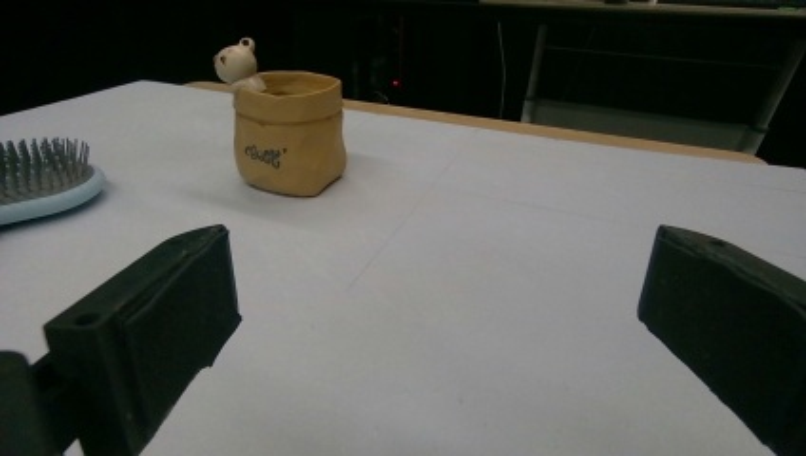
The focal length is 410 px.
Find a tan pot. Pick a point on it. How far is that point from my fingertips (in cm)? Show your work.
Where the fingertips would meet: at (434, 252), depth ≈ 11.2 cm
Tan pot: at (287, 133), depth ≈ 28.3 cm
Ahead = object depth − fingertip depth = 28.3 − 11.2 = 17.1 cm
Right of the fingertips ≈ -8.7 cm
Down from the fingertips ≈ -7.1 cm
Straight-line distance = √(ahead² + right² + down²) = √(17.1² + (-8.7)² + (-7.1)²) = 20.5 cm
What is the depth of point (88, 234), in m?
0.267
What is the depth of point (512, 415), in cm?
16.2
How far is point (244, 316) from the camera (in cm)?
20.5
